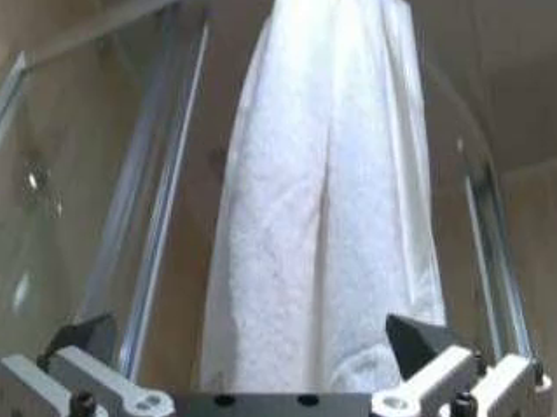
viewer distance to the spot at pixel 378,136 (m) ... 0.65
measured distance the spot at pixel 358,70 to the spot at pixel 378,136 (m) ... 0.11
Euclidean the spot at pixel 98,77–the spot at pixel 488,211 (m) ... 0.75
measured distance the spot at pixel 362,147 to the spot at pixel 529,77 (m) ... 0.99
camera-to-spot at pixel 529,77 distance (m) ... 1.45
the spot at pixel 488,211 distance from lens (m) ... 1.07
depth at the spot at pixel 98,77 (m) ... 1.06
